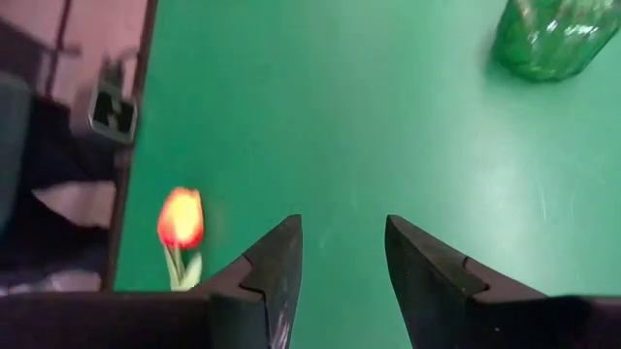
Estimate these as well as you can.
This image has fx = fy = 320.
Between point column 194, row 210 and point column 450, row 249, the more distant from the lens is point column 194, row 210.
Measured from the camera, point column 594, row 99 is 212 millimetres away.
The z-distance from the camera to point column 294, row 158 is 265 millimetres.
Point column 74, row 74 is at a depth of 1671 millimetres.
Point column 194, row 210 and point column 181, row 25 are 221 millimetres apart.
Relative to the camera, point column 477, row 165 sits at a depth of 222 millimetres.
